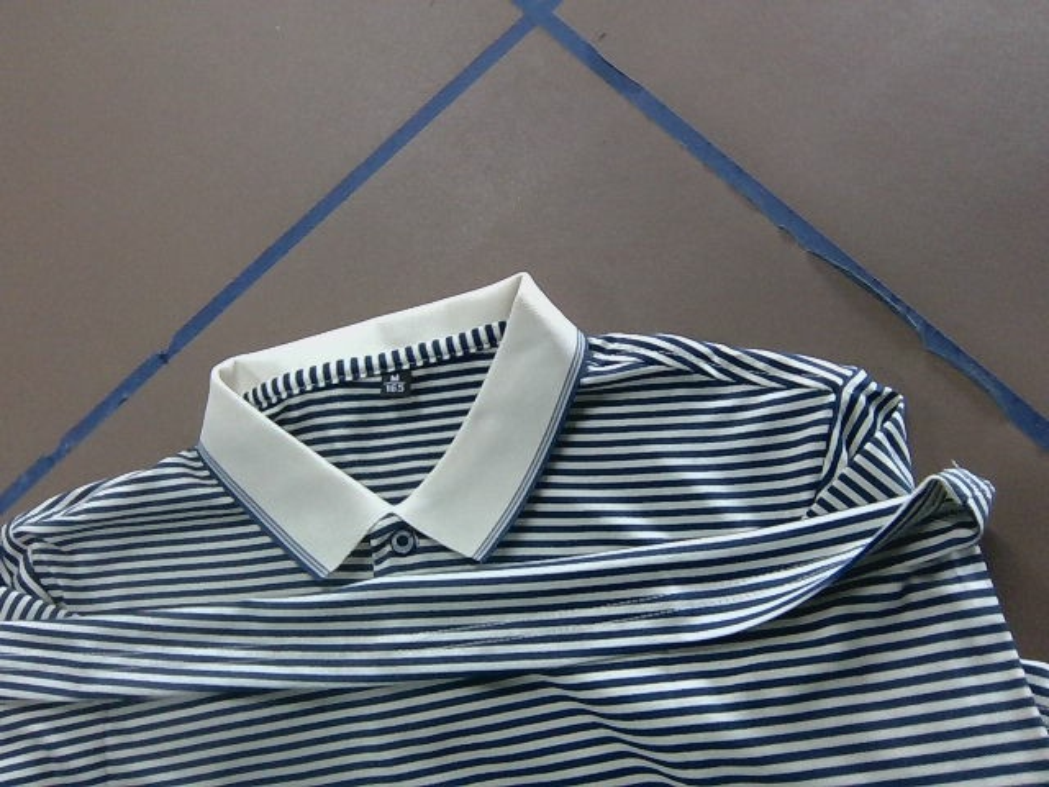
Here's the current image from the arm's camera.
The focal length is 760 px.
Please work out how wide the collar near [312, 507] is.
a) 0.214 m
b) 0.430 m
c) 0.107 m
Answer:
c
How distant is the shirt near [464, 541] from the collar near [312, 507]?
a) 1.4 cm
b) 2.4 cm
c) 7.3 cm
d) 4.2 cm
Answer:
c
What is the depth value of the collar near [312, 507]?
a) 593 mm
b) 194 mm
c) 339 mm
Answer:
c
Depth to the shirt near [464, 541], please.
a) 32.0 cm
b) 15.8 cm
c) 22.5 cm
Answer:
a
